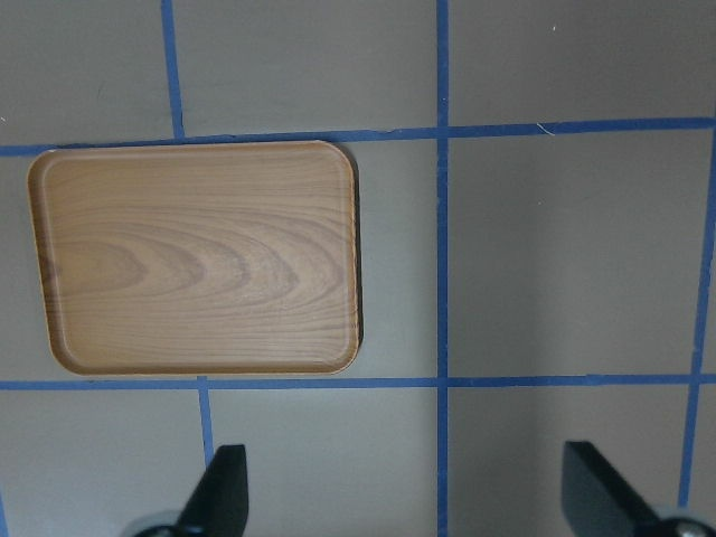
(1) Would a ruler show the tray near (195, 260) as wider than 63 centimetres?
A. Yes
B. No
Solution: B.
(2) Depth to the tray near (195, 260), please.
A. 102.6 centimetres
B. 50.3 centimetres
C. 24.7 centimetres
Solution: B.
